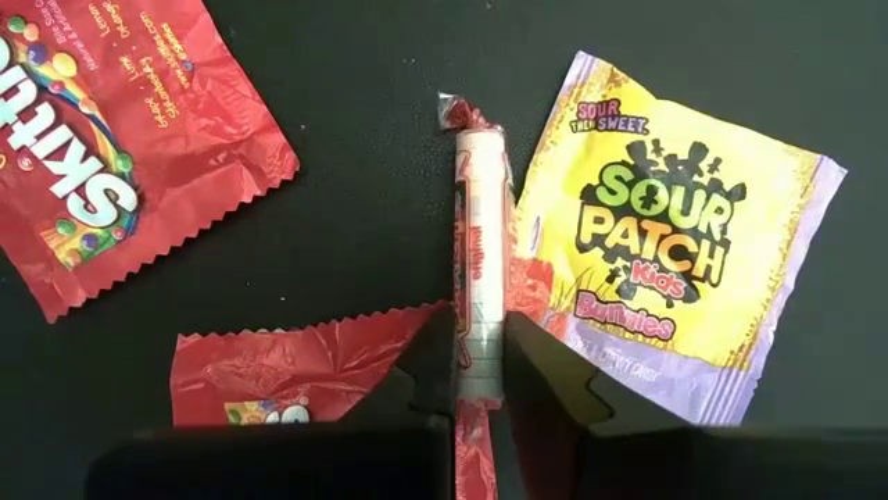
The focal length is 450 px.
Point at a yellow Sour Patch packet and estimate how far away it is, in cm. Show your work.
Pixel: (673, 203)
Opposite edges: (525, 188), (785, 300)
Span in the image = √((785 - 525)² + (300 - 188)²) = 283 px
Actual span ≈ 7.5 cm
Depth = focal length × actual span / span in the image = 450 × 7.5 / 283 = 11.9 cm
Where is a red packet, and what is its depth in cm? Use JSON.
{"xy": [143, 143], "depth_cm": 11.0}
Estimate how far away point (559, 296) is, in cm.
11.1
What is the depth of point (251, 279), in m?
0.116
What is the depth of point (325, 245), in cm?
11.6
